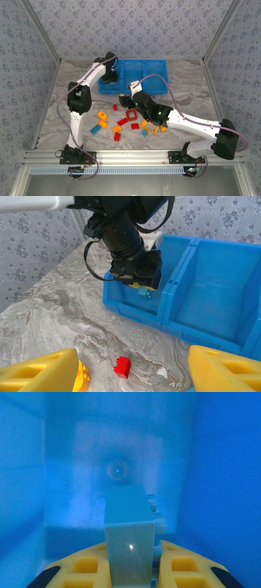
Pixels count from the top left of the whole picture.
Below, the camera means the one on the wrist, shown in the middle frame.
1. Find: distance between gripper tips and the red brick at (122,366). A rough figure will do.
232 millimetres
